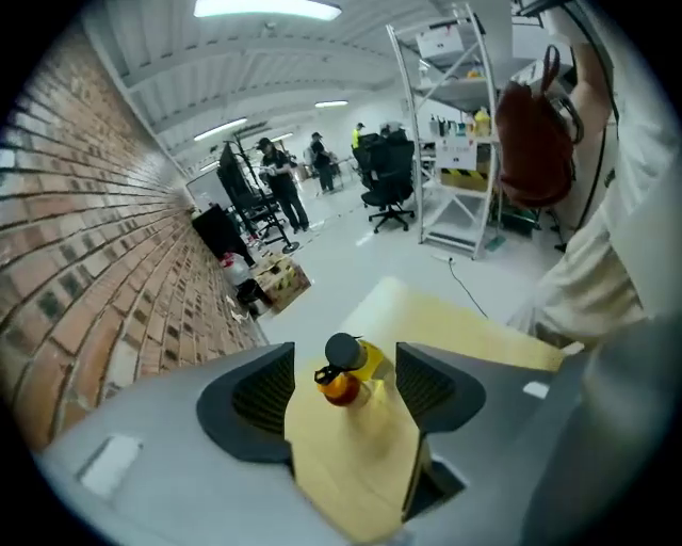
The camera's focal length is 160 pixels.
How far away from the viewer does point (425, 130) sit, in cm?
101.2 cm.
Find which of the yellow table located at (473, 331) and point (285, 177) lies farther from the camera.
Point (285, 177).
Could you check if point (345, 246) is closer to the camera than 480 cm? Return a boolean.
True
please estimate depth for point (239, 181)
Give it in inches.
70.1 in.
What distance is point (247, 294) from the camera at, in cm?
140.0 cm.
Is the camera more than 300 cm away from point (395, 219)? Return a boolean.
False
